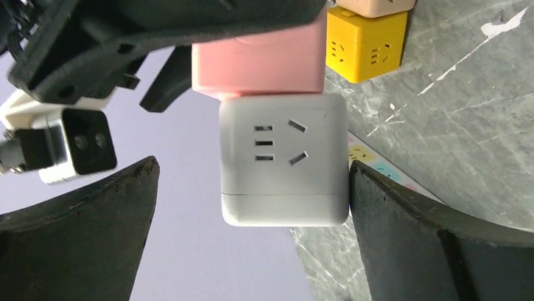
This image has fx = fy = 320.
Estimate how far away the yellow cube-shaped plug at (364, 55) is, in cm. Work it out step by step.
Physical span ≈ 5.9 cm
Endpoints: (362, 81), (367, 18)
Apparent span = sqrt((367 - 362)^2 + (81 - 18)^2) = 63 px
Distance from the camera = focal length * physical span / apparent span = 320 * 5.9 / 63 = 30.0 cm
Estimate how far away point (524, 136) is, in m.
0.235
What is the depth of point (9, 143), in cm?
16.4
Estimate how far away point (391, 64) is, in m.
0.321
